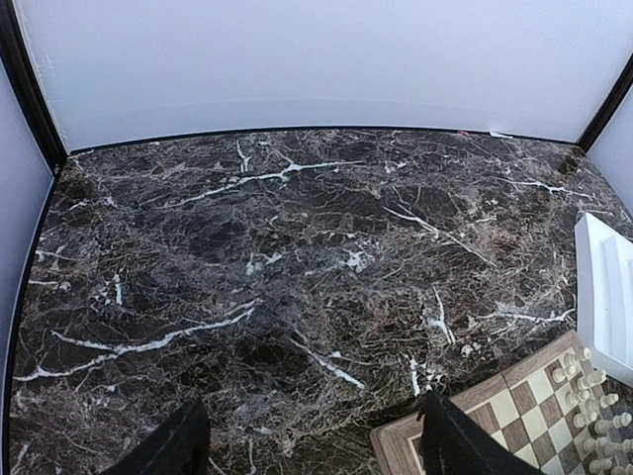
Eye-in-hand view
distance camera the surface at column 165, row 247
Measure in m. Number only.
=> 0.364
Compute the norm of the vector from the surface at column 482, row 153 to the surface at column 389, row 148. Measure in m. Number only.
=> 0.188
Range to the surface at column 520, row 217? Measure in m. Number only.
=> 0.458
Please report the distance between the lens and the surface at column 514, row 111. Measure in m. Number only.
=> 0.583
